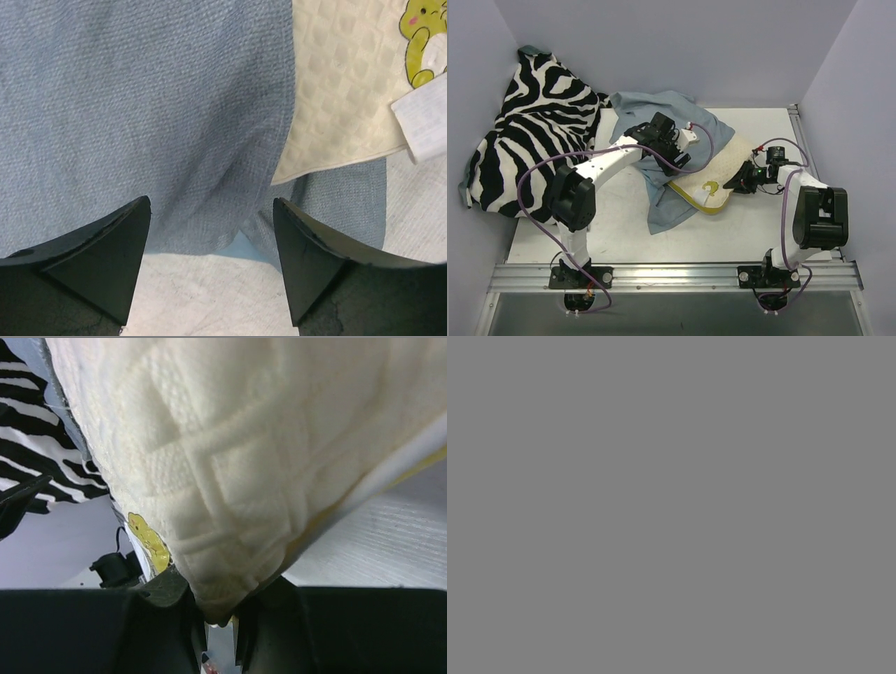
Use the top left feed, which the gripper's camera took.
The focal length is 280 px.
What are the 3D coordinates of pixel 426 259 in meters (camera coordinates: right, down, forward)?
(0.219, 0.094, 0.291)

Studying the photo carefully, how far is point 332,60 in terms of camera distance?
0.158 m

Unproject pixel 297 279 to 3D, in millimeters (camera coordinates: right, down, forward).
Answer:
(28, 41, 104)

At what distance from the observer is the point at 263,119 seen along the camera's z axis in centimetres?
16.4

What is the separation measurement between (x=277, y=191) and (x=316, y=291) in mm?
175

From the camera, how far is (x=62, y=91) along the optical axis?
0.565 ft

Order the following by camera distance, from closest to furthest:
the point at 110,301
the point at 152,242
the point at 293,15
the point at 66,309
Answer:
1. the point at 66,309
2. the point at 110,301
3. the point at 293,15
4. the point at 152,242

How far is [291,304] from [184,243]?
0.121m

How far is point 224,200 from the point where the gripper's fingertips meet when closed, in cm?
4.9

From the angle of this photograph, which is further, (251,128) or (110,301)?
(251,128)

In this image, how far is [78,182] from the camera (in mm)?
187

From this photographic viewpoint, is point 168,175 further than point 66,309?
Yes

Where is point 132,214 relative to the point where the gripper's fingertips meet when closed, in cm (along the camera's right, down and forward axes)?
(-3.4, 0.2, -2.8)

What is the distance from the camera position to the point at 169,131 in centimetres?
17.6

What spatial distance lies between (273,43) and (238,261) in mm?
217

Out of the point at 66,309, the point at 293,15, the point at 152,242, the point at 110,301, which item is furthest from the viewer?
the point at 152,242

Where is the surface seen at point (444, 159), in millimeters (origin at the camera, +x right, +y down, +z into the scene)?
(216, -12, 265)

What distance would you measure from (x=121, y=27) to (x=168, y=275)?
23.7cm

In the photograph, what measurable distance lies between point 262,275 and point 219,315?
0.229ft

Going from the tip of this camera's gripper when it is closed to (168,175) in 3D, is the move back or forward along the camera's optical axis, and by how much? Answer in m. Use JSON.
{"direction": "forward", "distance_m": 0.034}

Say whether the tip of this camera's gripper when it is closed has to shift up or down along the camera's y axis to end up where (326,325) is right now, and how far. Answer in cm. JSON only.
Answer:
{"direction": "down", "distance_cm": 2.6}

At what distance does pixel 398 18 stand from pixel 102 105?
0.180 metres

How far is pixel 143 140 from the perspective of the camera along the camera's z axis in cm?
17.8

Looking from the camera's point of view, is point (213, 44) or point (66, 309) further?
point (213, 44)

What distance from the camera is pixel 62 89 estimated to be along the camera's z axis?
0.564 feet

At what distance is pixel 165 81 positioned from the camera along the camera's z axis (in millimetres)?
168

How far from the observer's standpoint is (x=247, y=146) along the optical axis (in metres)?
0.174
